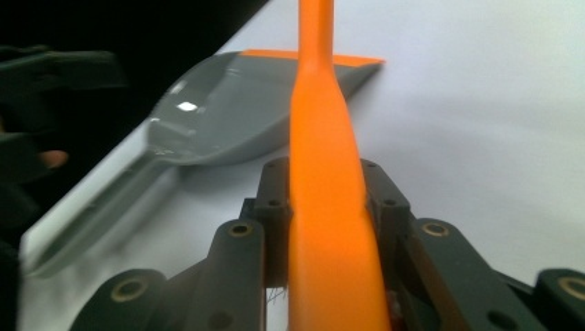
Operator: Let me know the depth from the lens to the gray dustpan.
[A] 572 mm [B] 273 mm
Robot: B
